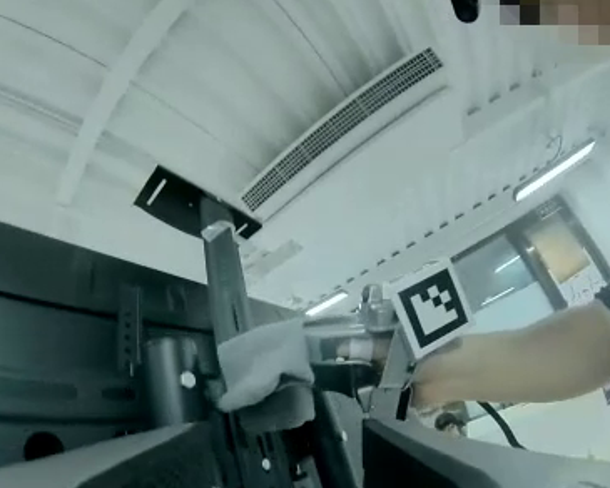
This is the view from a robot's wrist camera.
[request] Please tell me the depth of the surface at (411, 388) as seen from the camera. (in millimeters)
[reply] 188 mm.
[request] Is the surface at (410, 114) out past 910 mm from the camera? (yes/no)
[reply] Yes.
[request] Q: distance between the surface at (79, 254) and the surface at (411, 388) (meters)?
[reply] 0.462 m.
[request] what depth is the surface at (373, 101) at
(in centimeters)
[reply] 130.7 cm.
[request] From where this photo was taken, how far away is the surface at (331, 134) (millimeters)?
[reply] 1402 mm.
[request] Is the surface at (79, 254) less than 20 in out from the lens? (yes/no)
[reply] Yes.
